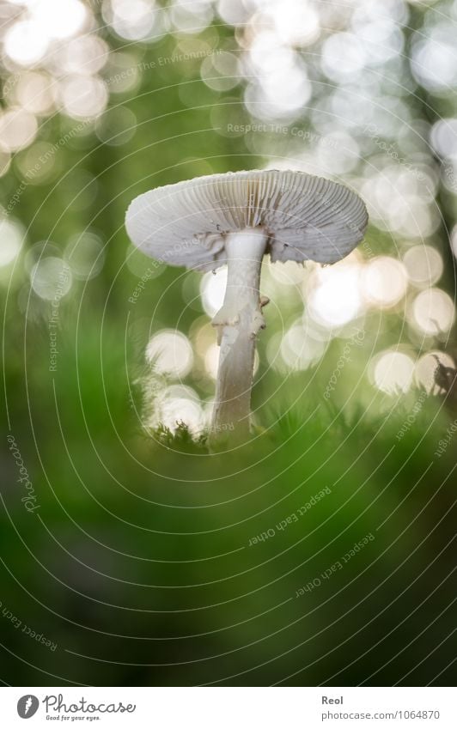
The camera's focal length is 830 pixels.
(1) How long does the mushroom stem measure from end to end, in millimetres? Roughly is fine. Use a full sentence.
Solution: The span of the mushroom stem along its longest direction is 79 millimetres.
(2) Quick check: width of the mushroom stem, in millimetres? Roughly is fine. Use a full sentence.
Solution: Measured across, the mushroom stem comes to 14 millimetres.
(3) please estimate depth for the mushroom stem
(Unit: millimetres) Roughly is fine. Use a full sentence.
Solution: The mushroom stem sits 307 millimetres from the camera.
